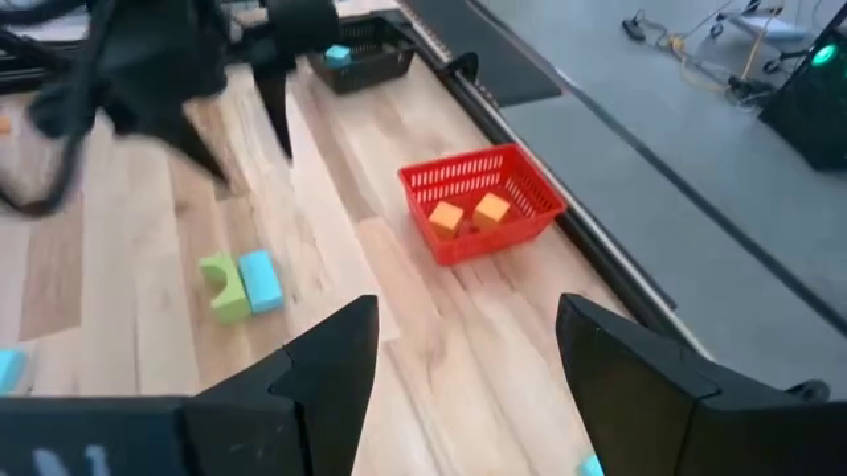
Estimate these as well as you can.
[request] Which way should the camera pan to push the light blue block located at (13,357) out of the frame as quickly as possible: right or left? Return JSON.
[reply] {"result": "right"}
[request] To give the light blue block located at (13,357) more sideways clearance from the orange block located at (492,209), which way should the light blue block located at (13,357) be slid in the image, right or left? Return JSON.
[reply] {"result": "left"}
